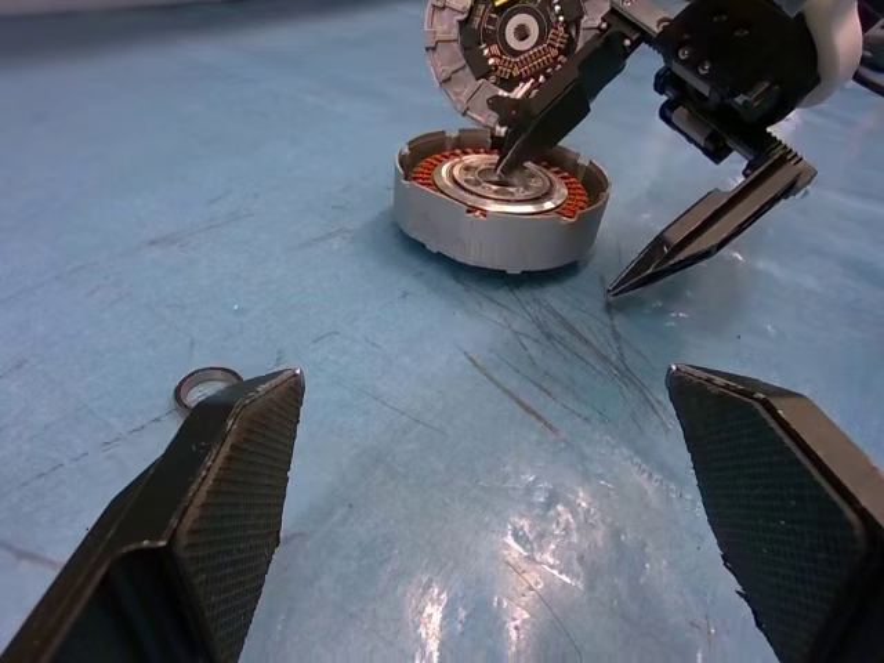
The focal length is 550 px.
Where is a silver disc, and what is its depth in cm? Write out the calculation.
Location: (467, 178)
Endpoints: (434, 171), (565, 199)
Apparent size = sqrt((565 - 434)^2 + (199 - 171)^2) = 134 px
True size ≈ 5.9 cm
Distance = focal length * true size / apparent size = 550 * 5.9 / 134 = 24.2 cm
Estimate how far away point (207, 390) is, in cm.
16.9
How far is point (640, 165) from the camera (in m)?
0.344
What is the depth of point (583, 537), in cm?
14.3
